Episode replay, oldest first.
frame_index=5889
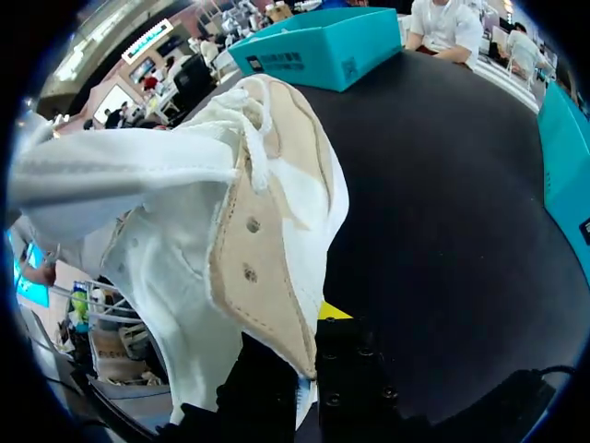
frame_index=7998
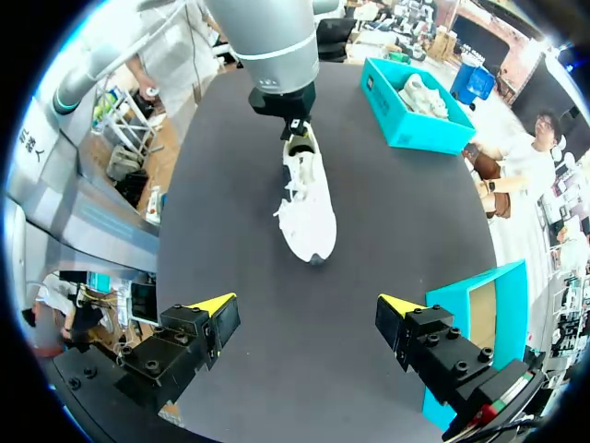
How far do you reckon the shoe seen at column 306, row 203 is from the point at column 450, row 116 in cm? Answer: approximately 63.2 cm
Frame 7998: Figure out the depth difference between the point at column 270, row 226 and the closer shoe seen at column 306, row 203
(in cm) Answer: approximately 6.4 cm
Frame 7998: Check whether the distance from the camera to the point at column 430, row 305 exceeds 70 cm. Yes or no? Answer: no
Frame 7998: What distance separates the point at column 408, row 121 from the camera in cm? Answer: approximately 39.4 cm
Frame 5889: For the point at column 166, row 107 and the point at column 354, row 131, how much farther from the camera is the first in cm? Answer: approximately 128.2 cm
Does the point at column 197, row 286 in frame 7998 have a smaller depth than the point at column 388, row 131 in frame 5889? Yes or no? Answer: no
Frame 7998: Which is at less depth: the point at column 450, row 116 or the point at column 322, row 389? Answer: the point at column 322, row 389
